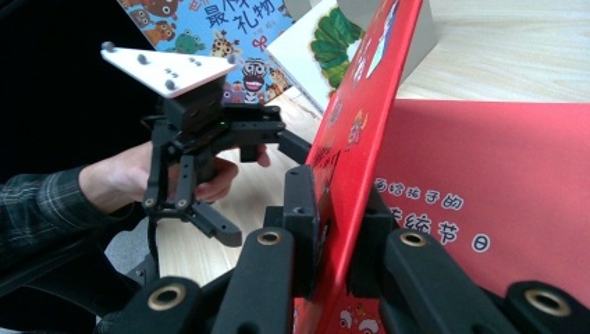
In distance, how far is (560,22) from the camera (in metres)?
0.306

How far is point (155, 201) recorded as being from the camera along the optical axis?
0.692 feet

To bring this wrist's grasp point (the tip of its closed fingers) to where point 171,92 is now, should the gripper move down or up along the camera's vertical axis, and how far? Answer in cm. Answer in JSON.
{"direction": "up", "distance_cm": 5.6}

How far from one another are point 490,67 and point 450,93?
0.161ft

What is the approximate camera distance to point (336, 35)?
339mm

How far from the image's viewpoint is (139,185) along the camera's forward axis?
296 mm

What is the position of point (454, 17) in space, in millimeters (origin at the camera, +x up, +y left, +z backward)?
(202, -216, -406)

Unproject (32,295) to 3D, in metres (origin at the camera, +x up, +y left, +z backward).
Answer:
(-0.229, 0.465, -0.534)

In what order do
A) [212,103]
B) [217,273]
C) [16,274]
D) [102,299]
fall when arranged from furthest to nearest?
[102,299], [16,274], [217,273], [212,103]

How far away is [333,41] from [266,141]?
5.93 inches

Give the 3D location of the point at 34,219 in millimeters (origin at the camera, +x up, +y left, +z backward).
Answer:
(-56, 279, -321)

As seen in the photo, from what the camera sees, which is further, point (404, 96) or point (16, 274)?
point (16, 274)

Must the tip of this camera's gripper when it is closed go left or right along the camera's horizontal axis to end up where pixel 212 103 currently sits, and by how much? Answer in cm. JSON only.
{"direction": "left", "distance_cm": 7.4}

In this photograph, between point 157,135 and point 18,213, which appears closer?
point 157,135

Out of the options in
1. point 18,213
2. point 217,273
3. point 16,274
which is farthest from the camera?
point 16,274

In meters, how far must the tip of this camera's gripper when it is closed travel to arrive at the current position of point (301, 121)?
0.304

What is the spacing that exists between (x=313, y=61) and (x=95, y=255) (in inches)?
16.53

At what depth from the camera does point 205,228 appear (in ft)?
0.682

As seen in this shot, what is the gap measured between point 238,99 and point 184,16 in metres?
0.136

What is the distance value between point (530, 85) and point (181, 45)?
41.7 cm

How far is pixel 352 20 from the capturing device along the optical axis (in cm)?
32.6

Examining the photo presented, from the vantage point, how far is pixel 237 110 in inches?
10.84

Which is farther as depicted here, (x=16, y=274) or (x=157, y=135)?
(x=16, y=274)

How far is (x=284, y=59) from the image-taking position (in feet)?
1.121

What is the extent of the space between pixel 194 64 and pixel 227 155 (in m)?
0.235

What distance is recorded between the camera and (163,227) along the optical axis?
395mm

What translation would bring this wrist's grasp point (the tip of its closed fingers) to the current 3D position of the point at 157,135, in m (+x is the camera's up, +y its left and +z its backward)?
(0.031, 0.118, -0.128)
